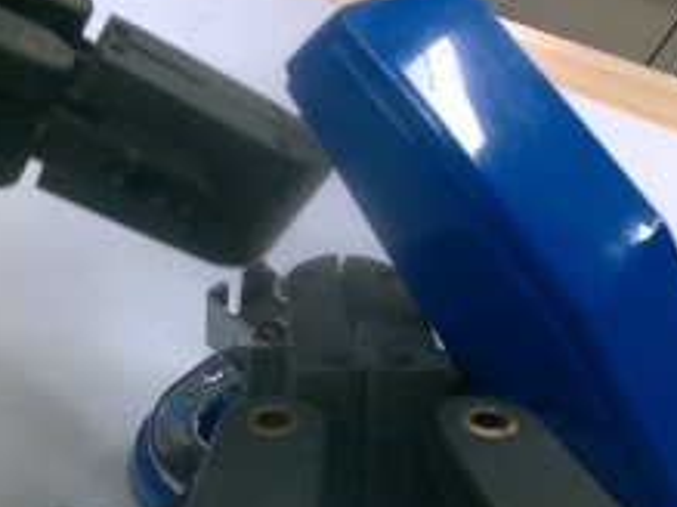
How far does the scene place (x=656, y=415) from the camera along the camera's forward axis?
71 mm

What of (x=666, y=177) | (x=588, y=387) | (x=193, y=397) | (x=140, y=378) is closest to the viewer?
(x=588, y=387)

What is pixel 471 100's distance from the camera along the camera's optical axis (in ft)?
0.241

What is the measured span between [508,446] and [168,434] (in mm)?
82

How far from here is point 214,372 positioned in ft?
0.436

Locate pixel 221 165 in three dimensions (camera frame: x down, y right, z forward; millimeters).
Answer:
(-13, -17, 97)

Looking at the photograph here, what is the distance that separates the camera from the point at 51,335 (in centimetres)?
15.9

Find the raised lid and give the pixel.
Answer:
[514, 239]

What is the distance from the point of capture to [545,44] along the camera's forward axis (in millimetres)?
367

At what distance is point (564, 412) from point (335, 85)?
0.045m

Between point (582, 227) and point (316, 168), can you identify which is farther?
point (316, 168)

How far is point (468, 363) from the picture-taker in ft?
0.249

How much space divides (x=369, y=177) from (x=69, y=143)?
0.041m

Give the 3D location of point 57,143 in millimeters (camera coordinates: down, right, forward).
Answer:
(-15, -37, 87)

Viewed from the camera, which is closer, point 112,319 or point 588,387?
point 588,387

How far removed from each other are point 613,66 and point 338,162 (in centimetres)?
31.2

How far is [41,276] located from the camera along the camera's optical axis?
0.567 feet

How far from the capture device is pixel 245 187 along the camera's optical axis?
0.326 ft
